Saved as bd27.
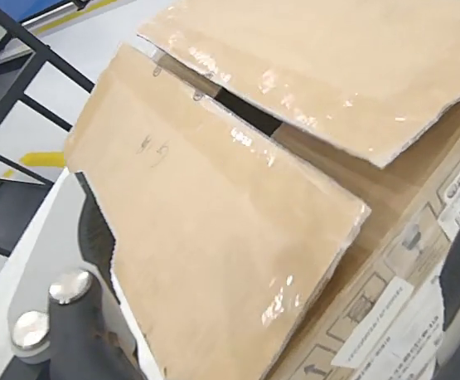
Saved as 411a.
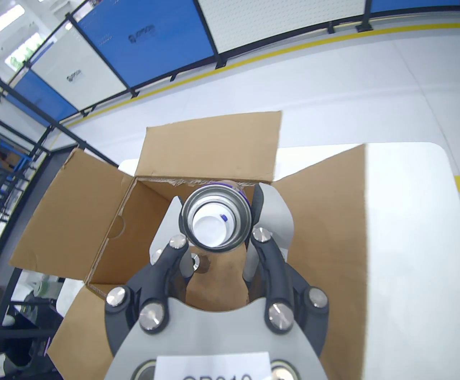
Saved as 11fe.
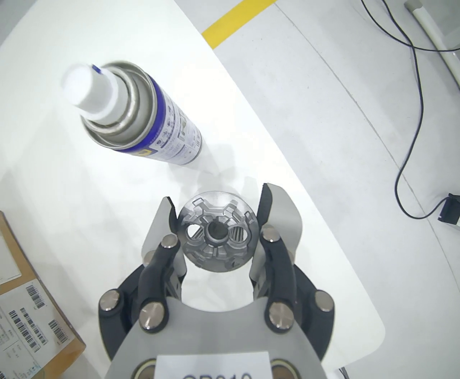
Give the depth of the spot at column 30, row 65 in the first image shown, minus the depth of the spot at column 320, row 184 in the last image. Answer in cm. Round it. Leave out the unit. 15
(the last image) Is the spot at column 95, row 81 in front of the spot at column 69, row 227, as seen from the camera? yes
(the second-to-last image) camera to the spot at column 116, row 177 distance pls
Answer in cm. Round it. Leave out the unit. 36
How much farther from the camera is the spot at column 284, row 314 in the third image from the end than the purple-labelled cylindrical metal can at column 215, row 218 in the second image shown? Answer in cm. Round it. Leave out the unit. 7
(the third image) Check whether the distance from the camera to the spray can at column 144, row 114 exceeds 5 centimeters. yes
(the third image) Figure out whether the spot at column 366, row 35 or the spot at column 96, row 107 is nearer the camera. spot at column 96, row 107
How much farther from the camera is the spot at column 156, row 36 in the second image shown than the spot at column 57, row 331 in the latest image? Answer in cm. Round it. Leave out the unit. 165
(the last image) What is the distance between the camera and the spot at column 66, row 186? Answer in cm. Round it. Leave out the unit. 20
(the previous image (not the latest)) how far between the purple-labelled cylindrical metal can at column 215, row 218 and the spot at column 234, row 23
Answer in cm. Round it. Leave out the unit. 238
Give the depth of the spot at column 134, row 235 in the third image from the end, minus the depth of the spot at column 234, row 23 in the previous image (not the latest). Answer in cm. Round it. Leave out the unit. -142
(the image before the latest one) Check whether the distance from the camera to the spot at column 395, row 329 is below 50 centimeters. yes
